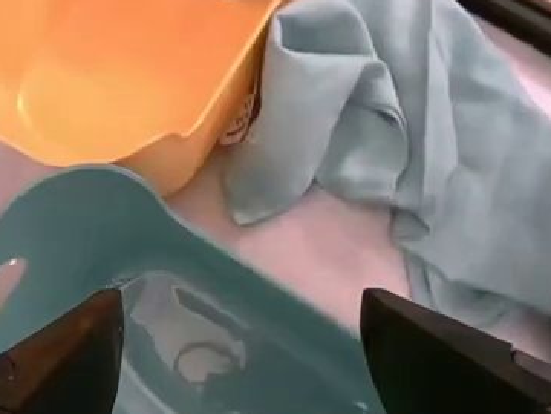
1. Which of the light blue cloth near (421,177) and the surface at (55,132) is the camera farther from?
surface at (55,132)
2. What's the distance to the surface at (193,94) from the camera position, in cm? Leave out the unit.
34.5
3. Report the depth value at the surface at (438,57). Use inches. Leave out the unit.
12.0
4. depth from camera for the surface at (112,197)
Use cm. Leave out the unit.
22.7
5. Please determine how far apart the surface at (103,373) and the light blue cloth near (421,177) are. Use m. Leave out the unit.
0.238
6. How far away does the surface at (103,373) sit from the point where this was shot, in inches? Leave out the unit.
3.3
